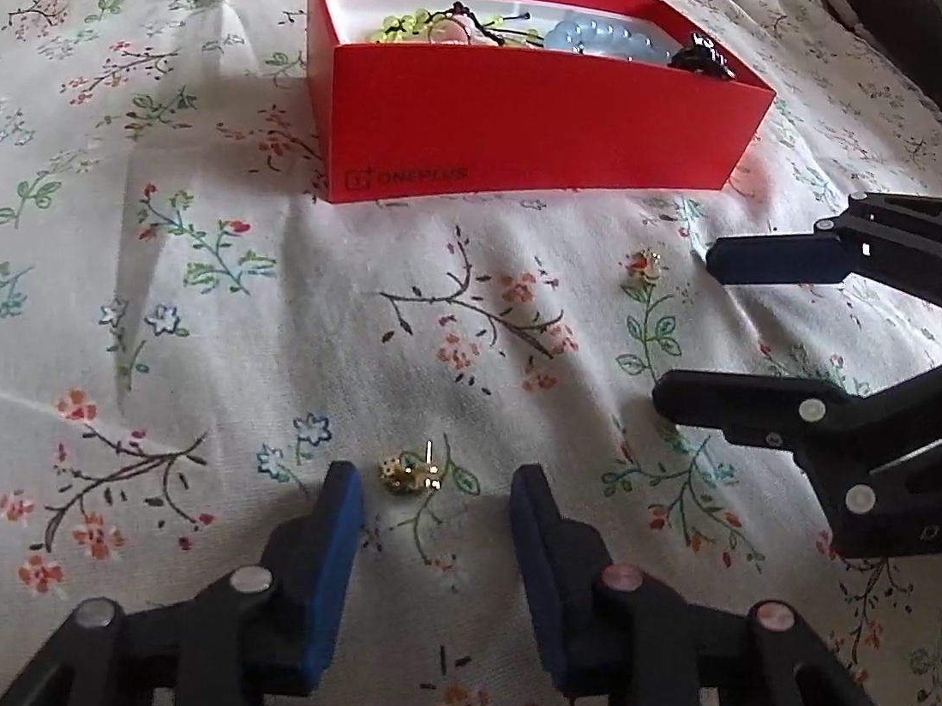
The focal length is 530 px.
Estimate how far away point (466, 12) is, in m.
0.177
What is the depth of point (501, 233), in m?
0.164
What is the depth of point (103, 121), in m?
0.171
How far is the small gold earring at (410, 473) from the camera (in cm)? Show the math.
Real size ≈ 1.3 cm
Endpoints: (384, 484), (438, 463)
Size in pixels = √((438 − 384)² + (484 − 463)²) = 58 px
Distance = focal length × real size ÷ size in pixels = 530 × 1.3 ÷ 58 = 11.9 cm
